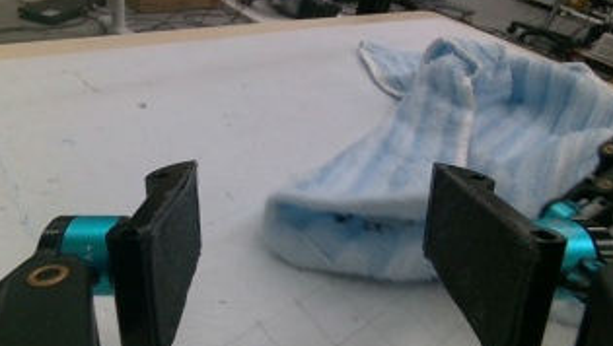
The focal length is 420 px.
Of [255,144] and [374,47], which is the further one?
[374,47]

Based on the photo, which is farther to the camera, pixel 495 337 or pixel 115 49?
pixel 115 49

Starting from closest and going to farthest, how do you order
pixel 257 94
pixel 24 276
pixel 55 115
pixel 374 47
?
pixel 24 276, pixel 55 115, pixel 257 94, pixel 374 47

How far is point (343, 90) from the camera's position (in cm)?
36.0

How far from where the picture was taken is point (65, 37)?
173.2cm

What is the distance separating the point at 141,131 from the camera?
0.250 metres

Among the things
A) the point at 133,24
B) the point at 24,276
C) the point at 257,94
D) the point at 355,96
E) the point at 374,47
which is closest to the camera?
the point at 24,276

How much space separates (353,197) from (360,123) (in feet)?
0.459

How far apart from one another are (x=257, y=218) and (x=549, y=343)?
0.466ft

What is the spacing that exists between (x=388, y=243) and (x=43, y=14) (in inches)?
84.34

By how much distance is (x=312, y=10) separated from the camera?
7.765 ft

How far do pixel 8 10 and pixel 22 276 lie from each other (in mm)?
2345

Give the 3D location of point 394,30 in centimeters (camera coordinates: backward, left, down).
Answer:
(-54.8, -11.0, -18.2)

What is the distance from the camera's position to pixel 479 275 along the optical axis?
0.278ft

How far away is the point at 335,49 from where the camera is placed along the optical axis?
1.442ft

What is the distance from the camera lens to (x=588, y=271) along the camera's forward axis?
7.5cm

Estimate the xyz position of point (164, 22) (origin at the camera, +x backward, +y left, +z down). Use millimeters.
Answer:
(-2094, 723, -768)

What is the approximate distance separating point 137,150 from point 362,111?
0.581 feet

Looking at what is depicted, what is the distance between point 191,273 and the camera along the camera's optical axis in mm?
94

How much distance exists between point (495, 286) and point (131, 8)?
2.441m

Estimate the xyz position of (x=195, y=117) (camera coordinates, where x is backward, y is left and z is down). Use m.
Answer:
(-0.275, 0.074, -0.037)

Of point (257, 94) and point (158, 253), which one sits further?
point (257, 94)

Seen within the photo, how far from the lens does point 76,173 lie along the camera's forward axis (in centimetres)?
20.7
